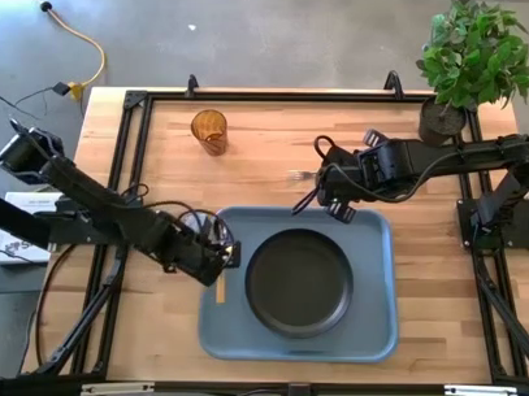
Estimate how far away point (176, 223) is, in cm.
74.2
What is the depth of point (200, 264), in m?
0.718
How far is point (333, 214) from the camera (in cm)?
77.0
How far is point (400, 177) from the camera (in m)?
0.595
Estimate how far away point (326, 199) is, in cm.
65.5
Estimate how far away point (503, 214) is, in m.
0.880
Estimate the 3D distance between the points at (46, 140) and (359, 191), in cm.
53.8
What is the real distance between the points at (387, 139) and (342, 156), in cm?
10.2
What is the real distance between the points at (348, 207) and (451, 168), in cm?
22.0
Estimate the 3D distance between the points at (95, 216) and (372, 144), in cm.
60.0
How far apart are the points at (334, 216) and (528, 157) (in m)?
0.331
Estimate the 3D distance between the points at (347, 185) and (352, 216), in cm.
14.7
